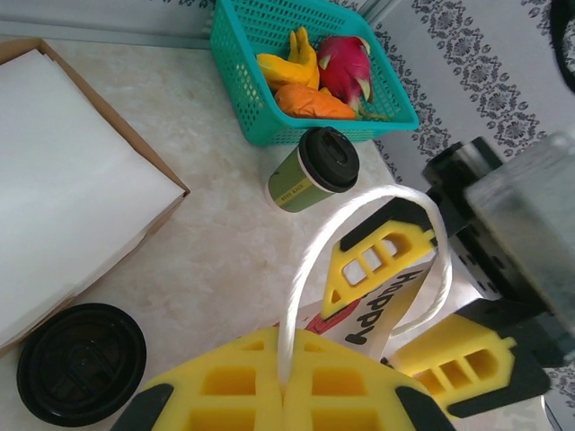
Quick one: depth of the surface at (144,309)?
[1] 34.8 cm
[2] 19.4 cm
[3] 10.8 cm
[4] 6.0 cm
1
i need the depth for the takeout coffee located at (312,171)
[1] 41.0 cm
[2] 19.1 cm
1
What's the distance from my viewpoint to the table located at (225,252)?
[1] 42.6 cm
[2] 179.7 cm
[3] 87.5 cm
1
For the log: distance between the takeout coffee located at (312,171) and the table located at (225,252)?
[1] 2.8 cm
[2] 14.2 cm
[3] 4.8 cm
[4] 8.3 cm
2
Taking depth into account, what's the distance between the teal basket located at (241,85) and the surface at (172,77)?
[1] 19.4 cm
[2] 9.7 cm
2
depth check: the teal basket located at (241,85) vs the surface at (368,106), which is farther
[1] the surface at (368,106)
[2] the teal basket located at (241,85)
1
